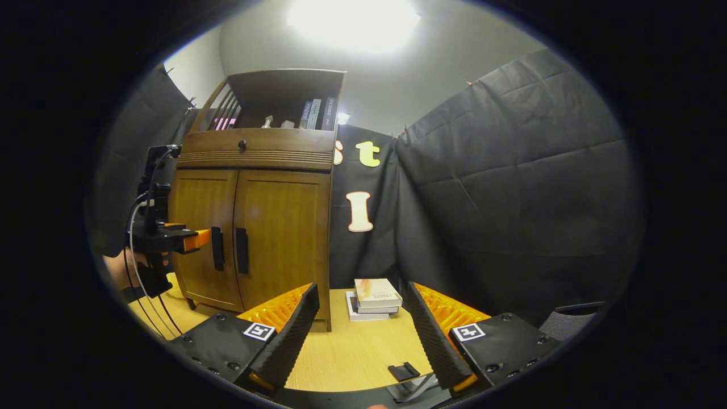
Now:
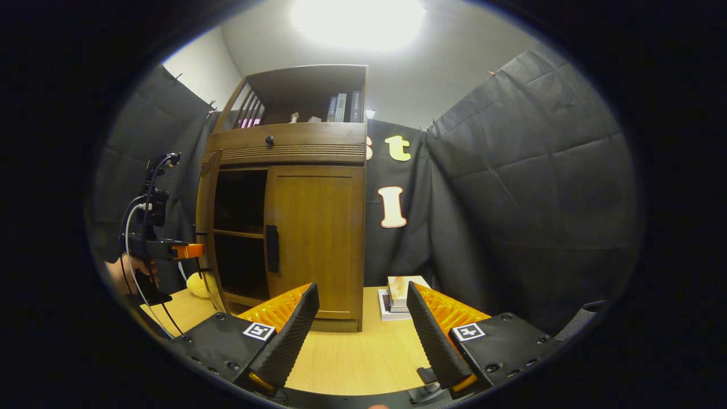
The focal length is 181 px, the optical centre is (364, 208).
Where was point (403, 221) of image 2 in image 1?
[370, 226]
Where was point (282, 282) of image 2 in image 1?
[252, 283]
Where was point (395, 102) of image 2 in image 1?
[369, 108]
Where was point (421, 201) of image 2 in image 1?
[388, 207]
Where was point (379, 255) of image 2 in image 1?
[345, 259]
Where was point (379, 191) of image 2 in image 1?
[347, 195]
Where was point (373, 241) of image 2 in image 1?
[340, 244]
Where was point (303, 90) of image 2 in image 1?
[280, 93]
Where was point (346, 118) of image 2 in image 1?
[318, 124]
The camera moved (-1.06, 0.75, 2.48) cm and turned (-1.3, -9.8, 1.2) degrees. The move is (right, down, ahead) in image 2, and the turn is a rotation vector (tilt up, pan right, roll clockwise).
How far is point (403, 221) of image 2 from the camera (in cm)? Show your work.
In image 1: (370, 226)
Lens distortion: small
Without the rotation = (370, 226) rotated by (1.3, 9.8, -1.2) degrees = (402, 222)
Disparity in x = 402 − 403 = -1 px, too small to triangulate
Depth by eye ≈ 116.8 cm
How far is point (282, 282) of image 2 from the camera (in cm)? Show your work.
In image 1: (252, 283)
Lens distortion: too large to triangulate
Depth by eye ≈ 43.8 cm
